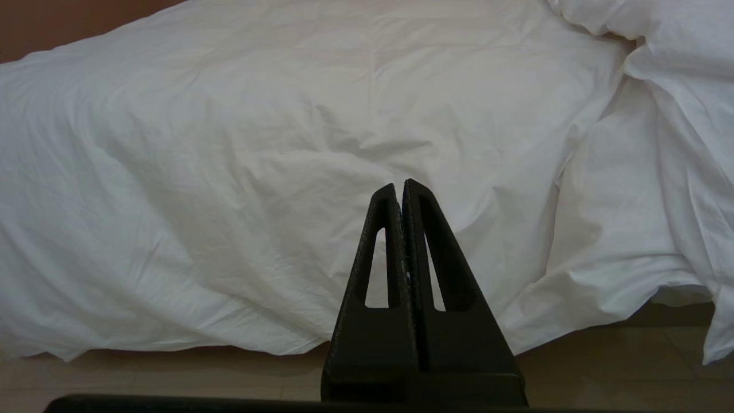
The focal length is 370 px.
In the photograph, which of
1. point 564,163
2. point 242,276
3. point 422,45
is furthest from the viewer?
point 422,45

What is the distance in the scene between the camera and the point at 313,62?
1.932 feet

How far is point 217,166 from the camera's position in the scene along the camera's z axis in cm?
51.2

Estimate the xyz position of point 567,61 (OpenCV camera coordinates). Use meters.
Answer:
(0.302, -0.229, 0.565)

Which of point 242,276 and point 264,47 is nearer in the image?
point 242,276

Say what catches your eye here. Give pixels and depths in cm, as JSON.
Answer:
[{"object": "duvet", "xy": [230, 143], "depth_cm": 51.1}]

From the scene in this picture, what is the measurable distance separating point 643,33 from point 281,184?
0.497 metres

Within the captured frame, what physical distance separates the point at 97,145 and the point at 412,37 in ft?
1.840

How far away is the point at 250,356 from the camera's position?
31.36 inches

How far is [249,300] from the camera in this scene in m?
0.572

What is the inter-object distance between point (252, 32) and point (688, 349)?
1159mm

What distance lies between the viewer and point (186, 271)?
0.569 meters

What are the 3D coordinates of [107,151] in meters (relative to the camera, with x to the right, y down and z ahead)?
(-0.371, -0.086, 0.528)

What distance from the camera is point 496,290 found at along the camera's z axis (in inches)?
18.71

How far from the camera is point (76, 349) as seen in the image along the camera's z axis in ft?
2.167

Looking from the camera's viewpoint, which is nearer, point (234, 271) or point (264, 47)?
point (234, 271)

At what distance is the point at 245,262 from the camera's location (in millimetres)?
536

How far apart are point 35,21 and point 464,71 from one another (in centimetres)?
197.9
